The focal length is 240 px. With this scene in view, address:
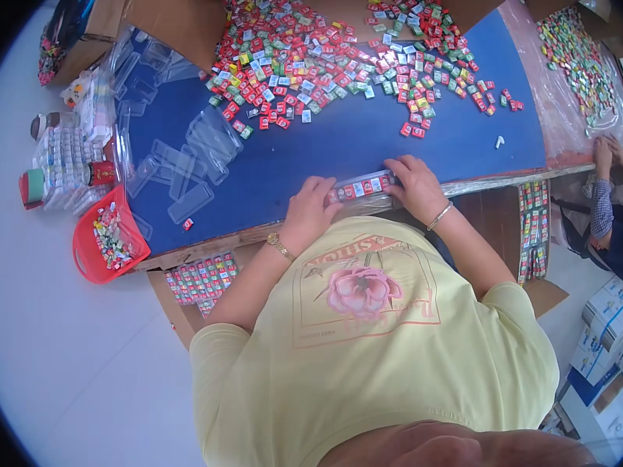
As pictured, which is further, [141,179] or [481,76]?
[141,179]

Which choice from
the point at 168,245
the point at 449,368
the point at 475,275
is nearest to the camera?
the point at 449,368

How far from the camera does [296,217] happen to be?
0.389m

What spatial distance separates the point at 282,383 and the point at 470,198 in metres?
0.703

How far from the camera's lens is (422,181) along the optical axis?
1.166 feet

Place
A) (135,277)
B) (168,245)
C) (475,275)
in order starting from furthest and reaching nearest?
(135,277)
(168,245)
(475,275)

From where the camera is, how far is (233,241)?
49.3cm

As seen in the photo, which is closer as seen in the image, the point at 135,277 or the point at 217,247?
the point at 217,247

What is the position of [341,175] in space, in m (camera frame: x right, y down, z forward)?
(0.058, -0.112, 0.449)

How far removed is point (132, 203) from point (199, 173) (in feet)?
0.829

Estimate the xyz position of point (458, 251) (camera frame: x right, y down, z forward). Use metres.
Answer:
(0.230, 0.028, 0.327)

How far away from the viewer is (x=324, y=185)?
42.5cm

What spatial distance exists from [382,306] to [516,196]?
456 mm

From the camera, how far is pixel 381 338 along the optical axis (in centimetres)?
19.1

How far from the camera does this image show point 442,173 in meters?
0.422

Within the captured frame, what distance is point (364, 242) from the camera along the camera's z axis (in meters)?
0.334

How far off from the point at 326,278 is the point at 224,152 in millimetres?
359

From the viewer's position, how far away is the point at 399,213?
1.466ft

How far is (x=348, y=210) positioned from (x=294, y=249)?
0.138 m

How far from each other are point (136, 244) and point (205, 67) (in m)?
0.497

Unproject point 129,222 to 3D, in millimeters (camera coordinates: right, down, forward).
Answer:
(-521, -34, 540)

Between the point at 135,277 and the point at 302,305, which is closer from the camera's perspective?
the point at 302,305

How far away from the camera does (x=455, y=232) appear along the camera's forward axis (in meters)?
0.328
